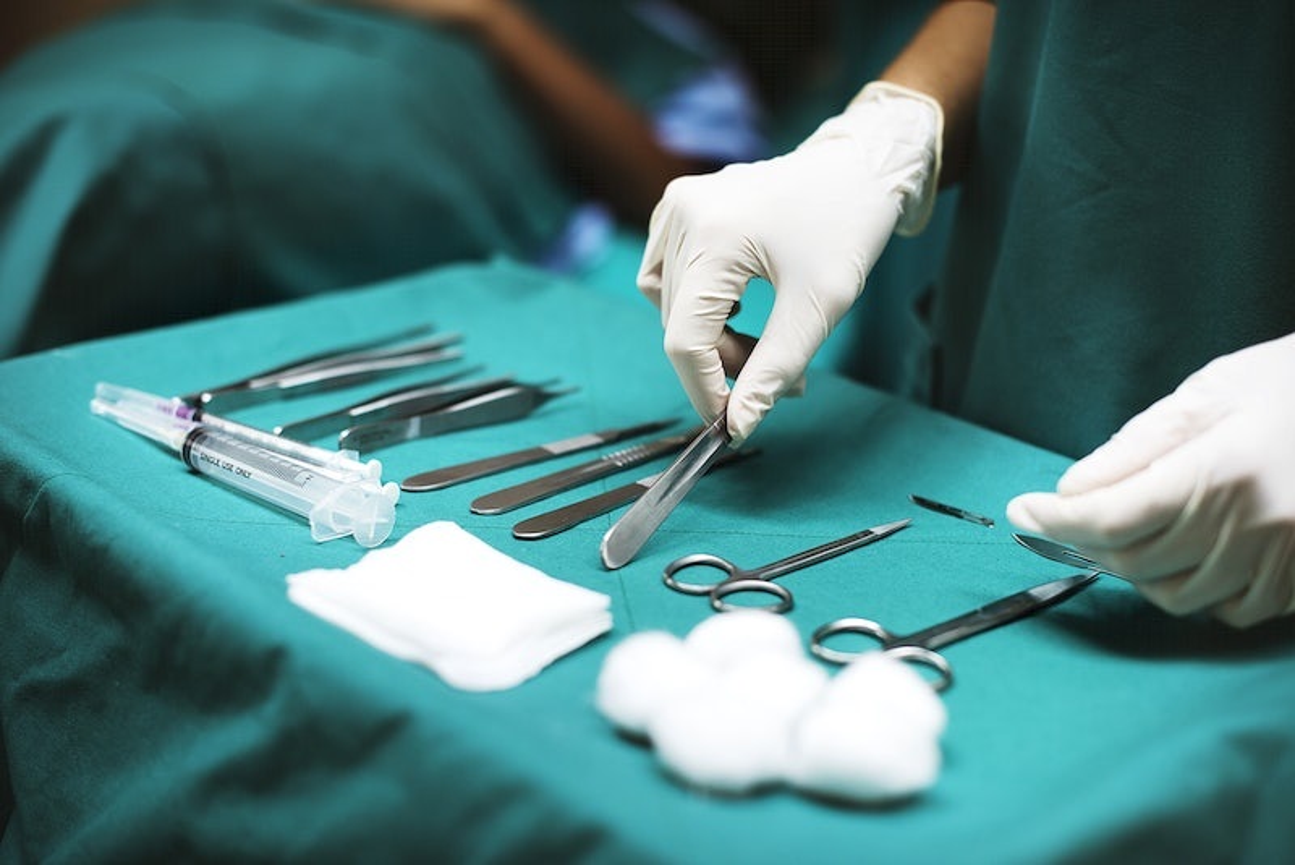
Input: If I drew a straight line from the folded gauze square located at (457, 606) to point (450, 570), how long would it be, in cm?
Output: 2.8cm
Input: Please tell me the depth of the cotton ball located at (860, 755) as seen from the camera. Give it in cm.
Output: 61.7cm
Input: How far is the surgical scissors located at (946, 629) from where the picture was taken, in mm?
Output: 731mm
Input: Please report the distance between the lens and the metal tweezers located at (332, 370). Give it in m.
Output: 0.997m
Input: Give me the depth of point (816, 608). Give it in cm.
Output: 75.6cm
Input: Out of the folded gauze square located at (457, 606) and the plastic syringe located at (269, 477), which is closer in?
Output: the folded gauze square
